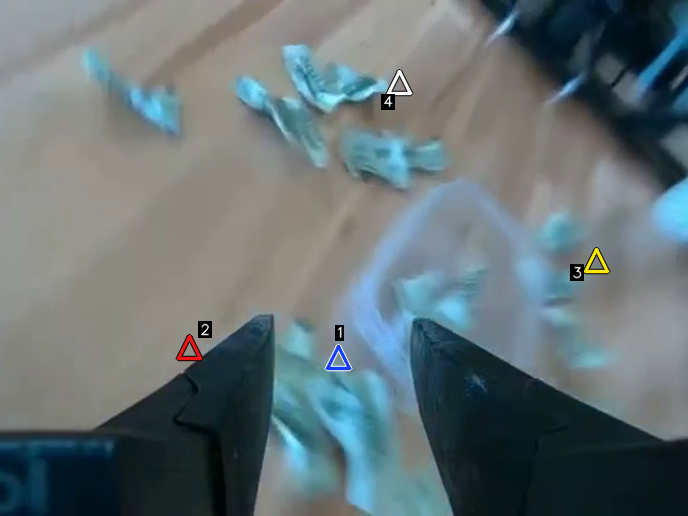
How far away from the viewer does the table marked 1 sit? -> That's 24.7 centimetres.
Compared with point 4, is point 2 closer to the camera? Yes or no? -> Yes.
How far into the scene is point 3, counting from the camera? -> Roughly 44.4 centimetres.
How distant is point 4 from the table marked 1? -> My estimate is 25.2 centimetres.
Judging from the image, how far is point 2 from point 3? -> approx 38.6 centimetres
